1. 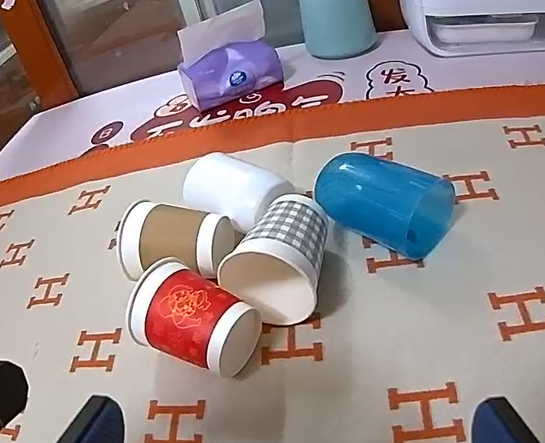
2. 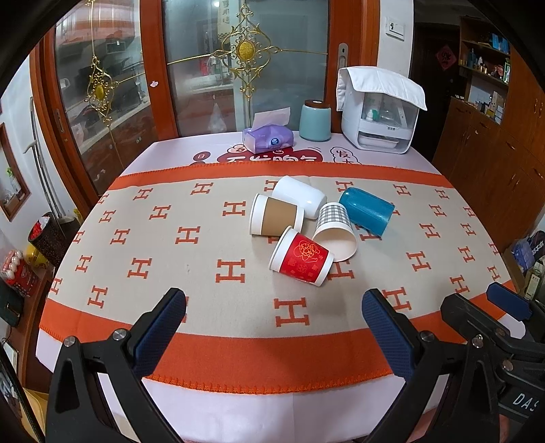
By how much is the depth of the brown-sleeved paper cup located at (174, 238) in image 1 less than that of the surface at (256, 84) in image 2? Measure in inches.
10.7 inches
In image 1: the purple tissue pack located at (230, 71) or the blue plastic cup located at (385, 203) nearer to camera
the blue plastic cup
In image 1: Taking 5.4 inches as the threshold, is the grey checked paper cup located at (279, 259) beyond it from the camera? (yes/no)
yes
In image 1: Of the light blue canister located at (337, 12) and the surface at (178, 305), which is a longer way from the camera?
the light blue canister located at (337, 12)
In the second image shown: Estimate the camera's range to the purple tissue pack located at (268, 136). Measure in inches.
23.0 inches
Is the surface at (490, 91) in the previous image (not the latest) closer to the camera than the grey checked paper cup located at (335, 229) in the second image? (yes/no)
no
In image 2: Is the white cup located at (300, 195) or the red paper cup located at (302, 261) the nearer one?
the red paper cup
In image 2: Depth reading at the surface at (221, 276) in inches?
12.6 inches
